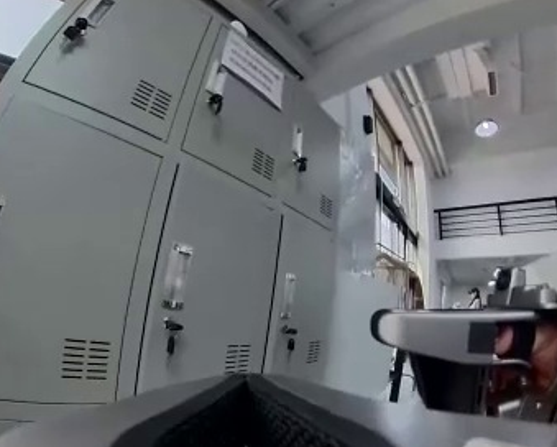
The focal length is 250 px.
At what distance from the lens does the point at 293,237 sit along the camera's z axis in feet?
2.14

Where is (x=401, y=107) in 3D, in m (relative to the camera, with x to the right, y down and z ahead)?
(2.714, -2.575, 5.109)

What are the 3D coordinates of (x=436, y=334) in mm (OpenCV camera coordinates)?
(98, 64, 131)

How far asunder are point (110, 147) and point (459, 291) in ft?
24.34

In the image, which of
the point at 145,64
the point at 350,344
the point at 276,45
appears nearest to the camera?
the point at 145,64

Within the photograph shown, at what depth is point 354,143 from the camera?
115.8cm

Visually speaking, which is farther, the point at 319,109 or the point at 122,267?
the point at 319,109

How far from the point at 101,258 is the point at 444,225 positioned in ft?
25.42

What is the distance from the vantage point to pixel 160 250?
374mm

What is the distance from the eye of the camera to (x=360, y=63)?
5.418 feet

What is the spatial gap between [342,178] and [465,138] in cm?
758.8

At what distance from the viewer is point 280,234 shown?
24.14 inches

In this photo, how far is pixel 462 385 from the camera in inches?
5.48

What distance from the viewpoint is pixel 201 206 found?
1.469 feet

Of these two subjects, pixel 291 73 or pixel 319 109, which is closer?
pixel 319 109

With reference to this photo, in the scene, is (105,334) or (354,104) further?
(354,104)

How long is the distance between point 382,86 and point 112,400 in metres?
5.63

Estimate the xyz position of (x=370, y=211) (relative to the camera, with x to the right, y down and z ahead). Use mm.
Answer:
(454, -66, 1211)

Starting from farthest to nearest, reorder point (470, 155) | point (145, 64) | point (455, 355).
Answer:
point (470, 155) > point (145, 64) > point (455, 355)

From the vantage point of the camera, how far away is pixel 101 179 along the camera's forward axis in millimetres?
321

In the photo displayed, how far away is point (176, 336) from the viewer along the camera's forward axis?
35.9 cm

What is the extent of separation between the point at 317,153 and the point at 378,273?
2042 millimetres

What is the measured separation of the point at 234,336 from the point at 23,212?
0.42 m
